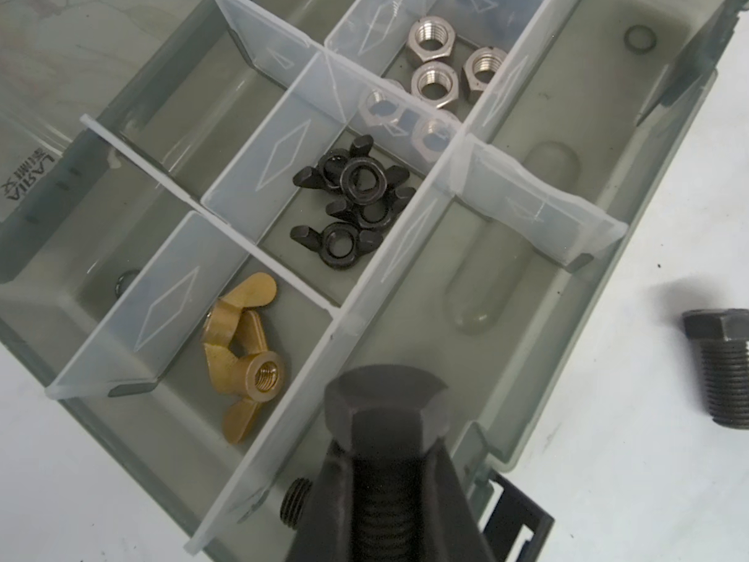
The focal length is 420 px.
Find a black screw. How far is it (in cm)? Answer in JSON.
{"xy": [719, 331], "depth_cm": 15.5}
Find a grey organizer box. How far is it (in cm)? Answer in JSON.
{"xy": [59, 21], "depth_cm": 24.5}
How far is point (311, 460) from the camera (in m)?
0.171
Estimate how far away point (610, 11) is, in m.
0.221
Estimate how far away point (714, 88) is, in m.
0.207
